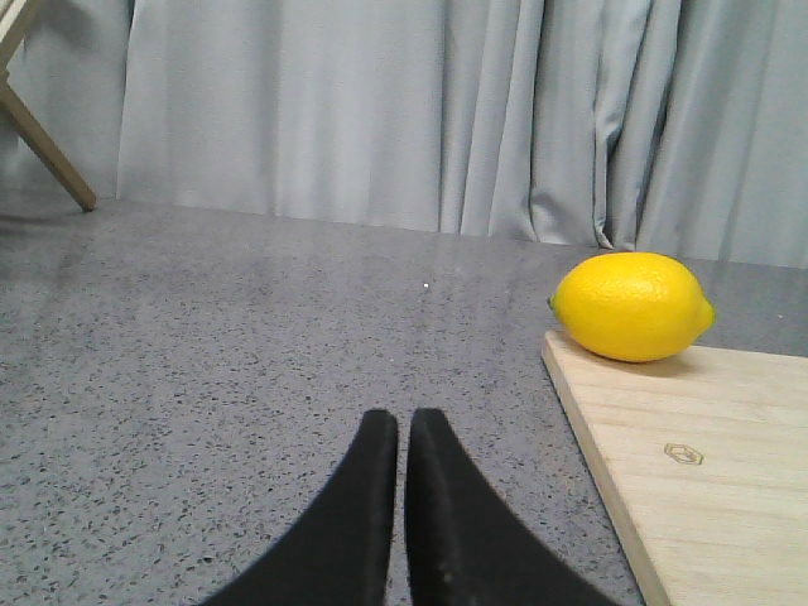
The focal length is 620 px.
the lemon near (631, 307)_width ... 7.7 cm
